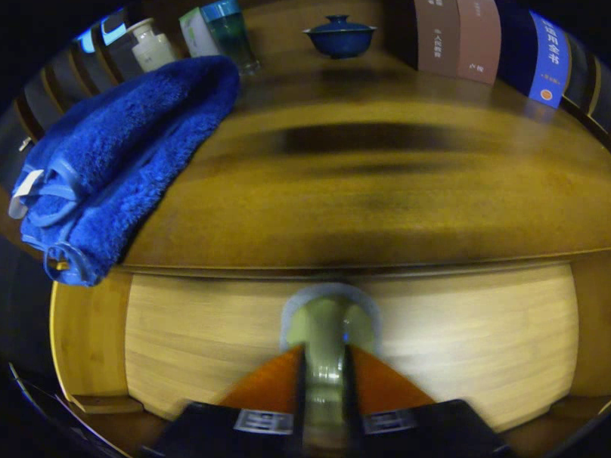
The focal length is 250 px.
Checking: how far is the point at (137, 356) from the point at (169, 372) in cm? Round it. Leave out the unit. 5
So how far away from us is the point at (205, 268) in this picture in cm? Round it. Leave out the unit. 9
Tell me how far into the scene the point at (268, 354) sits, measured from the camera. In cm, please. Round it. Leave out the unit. 17
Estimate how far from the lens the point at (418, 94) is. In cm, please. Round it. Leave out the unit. 12
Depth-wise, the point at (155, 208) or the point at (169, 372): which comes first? point at (155, 208)
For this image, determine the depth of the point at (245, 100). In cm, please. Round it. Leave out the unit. 16
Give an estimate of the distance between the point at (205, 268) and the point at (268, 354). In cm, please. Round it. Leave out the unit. 13
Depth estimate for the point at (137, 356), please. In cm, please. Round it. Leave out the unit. 18
